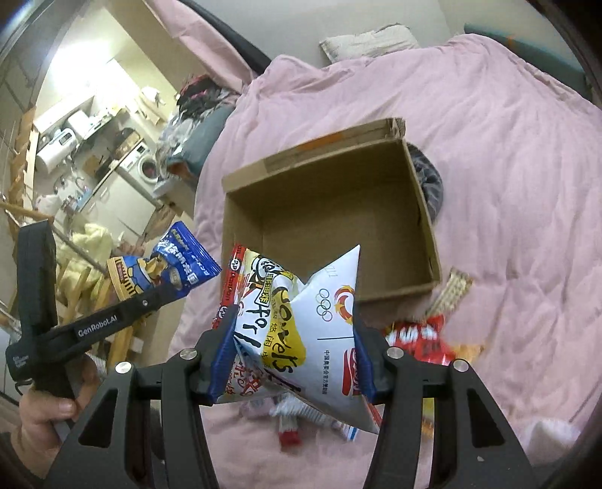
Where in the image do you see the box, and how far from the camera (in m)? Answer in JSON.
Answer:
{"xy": [422, 211], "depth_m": 0.225}

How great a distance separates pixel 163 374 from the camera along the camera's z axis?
61 millimetres

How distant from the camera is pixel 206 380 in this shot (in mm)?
65

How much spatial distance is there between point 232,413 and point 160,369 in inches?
11.34

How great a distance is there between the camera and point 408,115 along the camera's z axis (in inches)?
18.32

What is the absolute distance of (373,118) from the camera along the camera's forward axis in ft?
1.726

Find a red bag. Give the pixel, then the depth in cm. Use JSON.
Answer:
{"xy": [418, 335], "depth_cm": 19.3}

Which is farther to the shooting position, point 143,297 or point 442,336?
point 442,336

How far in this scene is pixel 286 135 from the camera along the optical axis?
0.639 metres

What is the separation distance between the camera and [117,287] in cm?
16.3

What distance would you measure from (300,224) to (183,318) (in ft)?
1.070

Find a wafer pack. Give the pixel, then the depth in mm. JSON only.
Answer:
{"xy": [452, 290], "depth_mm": 239}

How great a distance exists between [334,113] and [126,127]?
9.686 ft

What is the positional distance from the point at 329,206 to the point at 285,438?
13.76 inches

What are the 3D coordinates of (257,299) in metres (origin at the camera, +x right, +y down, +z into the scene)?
(-0.016, 0.023, 0.106)

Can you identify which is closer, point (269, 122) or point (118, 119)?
point (269, 122)

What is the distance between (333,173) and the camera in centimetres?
31.1

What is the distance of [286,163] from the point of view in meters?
0.474

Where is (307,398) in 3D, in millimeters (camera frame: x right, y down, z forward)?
(7, 65, 87)

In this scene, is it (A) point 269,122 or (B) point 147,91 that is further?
(B) point 147,91
